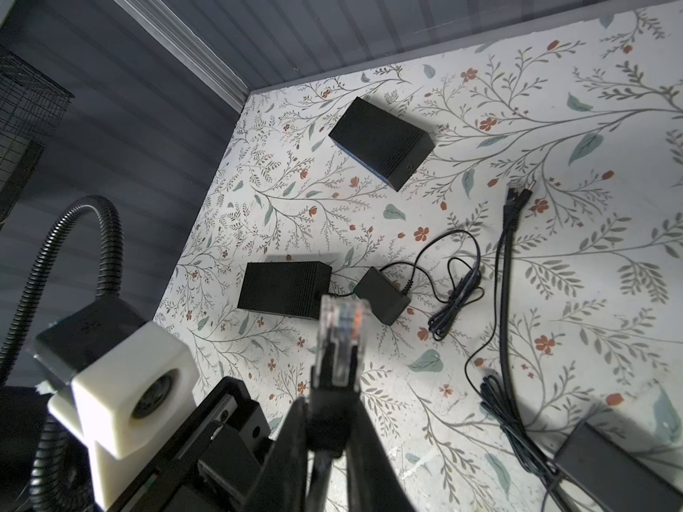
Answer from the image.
the flat black rectangular box at x=380, y=139 left-right offset from the jaws: right by 69 mm
forward distance from fingertips along the gripper's pointing direction to the flat black rectangular box at x=380, y=139: 319 mm
